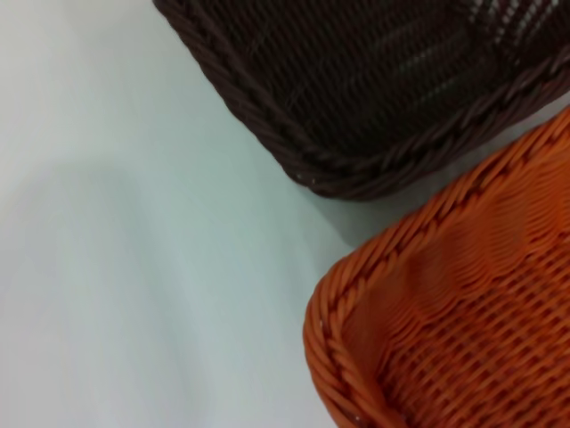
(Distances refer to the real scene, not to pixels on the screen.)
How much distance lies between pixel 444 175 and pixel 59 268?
0.718 feet

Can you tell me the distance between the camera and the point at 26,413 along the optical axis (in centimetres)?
26.4

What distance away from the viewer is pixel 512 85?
0.219 m

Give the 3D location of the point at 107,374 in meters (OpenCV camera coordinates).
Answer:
(-0.092, 0.080, 0.271)

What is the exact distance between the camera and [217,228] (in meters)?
0.300

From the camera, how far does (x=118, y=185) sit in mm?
308

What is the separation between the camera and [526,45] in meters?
0.312

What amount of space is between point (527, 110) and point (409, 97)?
10.8 centimetres

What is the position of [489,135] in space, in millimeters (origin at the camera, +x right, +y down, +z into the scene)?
(78, -31, 213)

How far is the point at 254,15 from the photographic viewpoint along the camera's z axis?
1.114ft

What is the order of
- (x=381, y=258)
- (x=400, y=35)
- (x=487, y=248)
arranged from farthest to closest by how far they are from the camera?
(x=400, y=35)
(x=487, y=248)
(x=381, y=258)

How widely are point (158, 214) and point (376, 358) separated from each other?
14.1cm

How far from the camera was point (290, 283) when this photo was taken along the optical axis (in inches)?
11.37

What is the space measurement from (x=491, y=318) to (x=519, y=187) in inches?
2.89

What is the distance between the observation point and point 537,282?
0.916 feet

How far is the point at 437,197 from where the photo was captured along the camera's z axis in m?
0.219

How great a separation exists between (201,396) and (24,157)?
0.560ft

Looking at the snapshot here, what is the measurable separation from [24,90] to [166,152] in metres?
0.097

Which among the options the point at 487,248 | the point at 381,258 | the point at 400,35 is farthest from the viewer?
the point at 400,35

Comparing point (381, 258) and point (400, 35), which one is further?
point (400, 35)

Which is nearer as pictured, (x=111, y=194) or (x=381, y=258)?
(x=381, y=258)

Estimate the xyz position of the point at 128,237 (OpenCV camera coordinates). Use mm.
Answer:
(-89, 12, 297)

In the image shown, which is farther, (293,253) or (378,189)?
(293,253)
